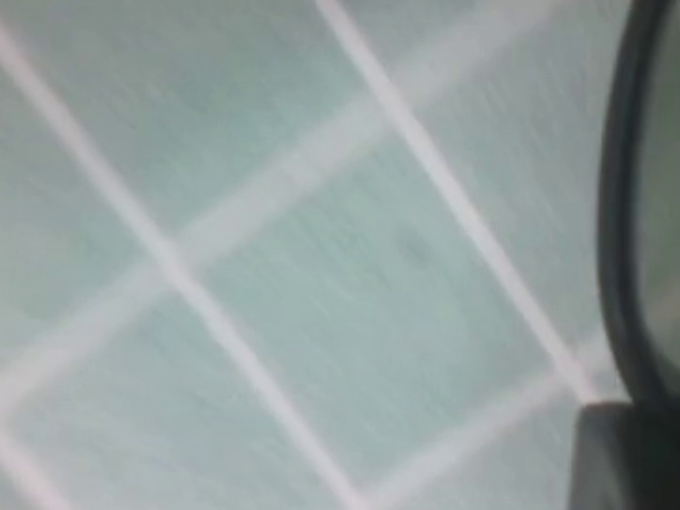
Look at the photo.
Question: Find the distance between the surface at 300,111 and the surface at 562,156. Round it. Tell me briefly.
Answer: Roughly 4 centimetres in a straight line.

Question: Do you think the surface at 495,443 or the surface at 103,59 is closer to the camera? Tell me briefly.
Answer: The closer one is the surface at 103,59.

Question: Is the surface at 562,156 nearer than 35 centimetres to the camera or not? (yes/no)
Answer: Yes

